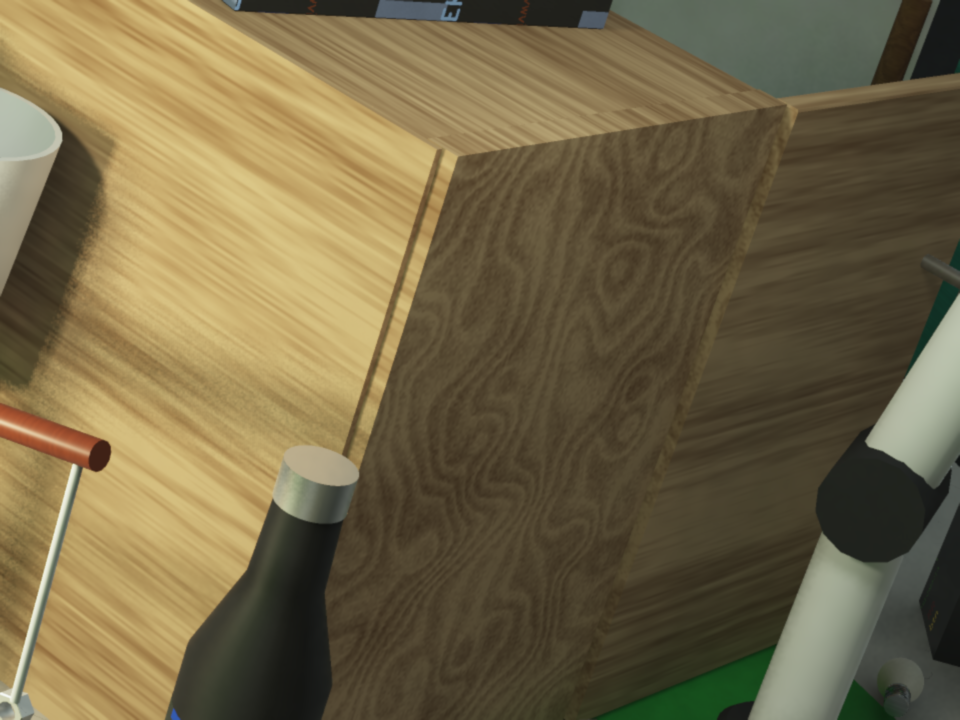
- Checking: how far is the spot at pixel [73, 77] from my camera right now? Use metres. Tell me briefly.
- It's about 1.23 meters away.
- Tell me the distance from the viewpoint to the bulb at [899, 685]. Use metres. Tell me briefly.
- The depth is 1.54 meters.
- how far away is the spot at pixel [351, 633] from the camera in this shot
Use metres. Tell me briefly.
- The depth is 1.23 meters.
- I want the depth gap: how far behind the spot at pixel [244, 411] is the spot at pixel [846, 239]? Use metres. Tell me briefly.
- Depth difference is 0.20 meters.
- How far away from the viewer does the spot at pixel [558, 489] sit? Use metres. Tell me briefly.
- About 1.31 meters from the camera.
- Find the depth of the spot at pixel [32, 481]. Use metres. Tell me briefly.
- 1.29 meters, roughly.
